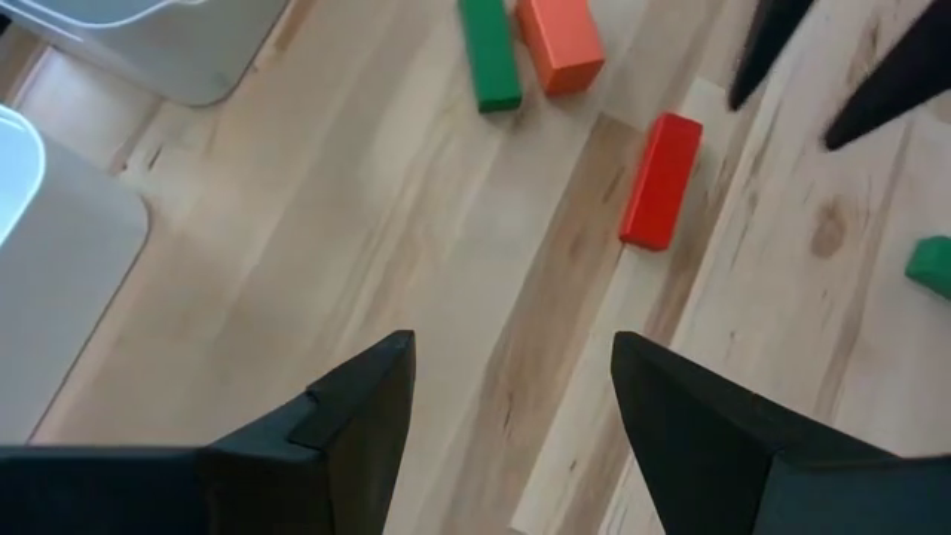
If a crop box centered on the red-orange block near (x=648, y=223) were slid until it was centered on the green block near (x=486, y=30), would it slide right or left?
left
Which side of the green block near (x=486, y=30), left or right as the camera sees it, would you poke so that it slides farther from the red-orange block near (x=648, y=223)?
right
